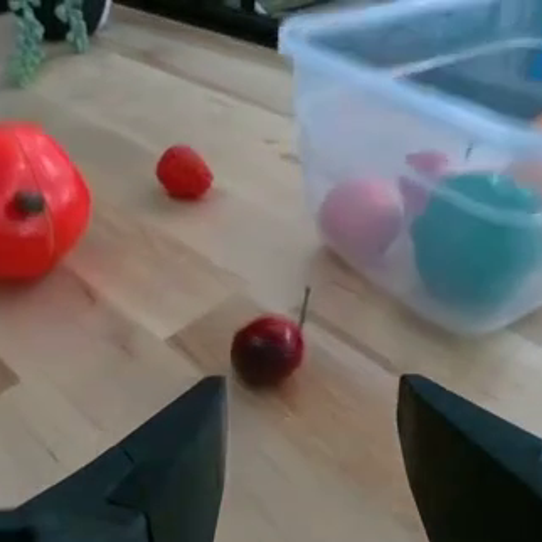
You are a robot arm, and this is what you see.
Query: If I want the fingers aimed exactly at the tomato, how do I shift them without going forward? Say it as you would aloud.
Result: left: one hundred two millimetres / up: twenty-five millimetres
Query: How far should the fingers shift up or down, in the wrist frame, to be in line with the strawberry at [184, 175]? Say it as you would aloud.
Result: up: twenty-one millimetres
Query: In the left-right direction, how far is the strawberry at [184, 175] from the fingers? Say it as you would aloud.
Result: left: fifty-one millimetres
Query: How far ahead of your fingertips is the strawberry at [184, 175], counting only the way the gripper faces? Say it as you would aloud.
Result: one hundred sixty-seven millimetres
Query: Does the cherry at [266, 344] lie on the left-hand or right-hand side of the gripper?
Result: left
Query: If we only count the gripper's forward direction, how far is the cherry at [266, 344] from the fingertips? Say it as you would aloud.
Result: fifty-seven millimetres
